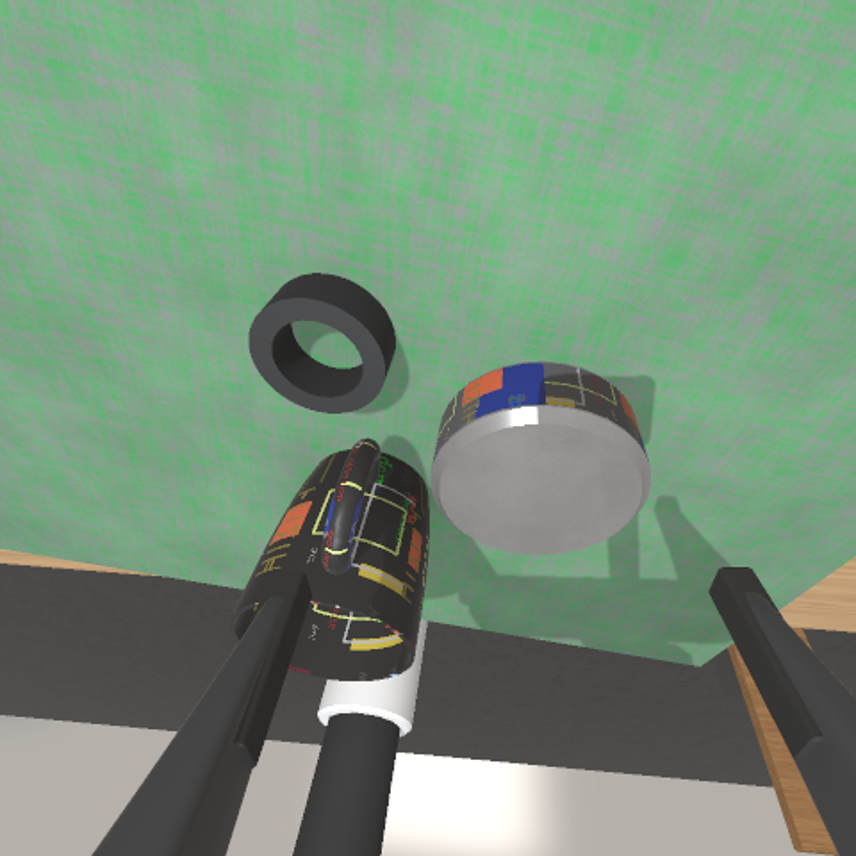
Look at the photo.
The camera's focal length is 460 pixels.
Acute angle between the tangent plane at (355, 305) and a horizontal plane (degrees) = 89
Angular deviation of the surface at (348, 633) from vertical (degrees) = 1
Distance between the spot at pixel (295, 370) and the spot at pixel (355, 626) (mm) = 124
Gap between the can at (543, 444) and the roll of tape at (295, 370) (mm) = 28
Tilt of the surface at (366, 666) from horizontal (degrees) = 90
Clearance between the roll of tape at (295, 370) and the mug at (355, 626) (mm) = 11
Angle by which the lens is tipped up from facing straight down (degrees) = 43
